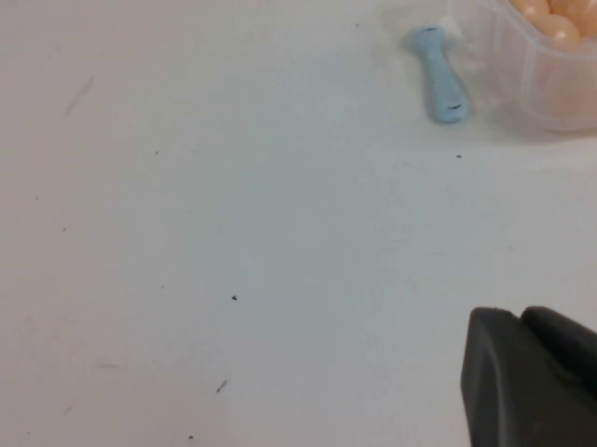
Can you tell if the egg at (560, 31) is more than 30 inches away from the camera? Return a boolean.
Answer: false
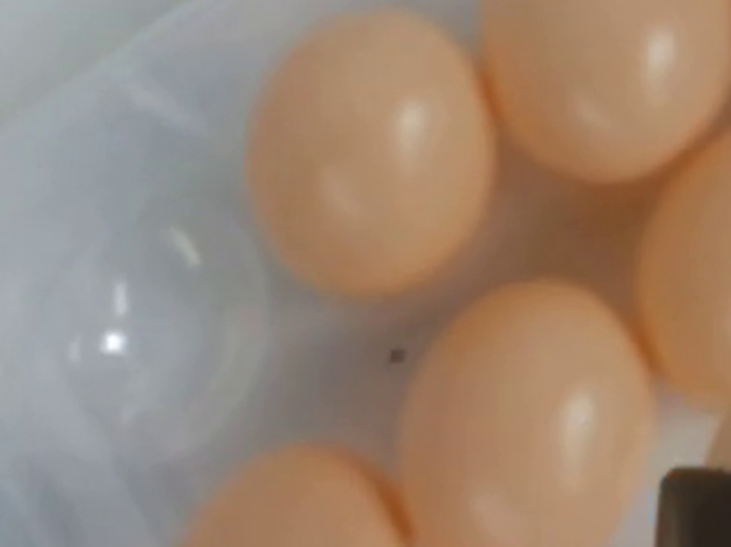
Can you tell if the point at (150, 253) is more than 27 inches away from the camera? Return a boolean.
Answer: false
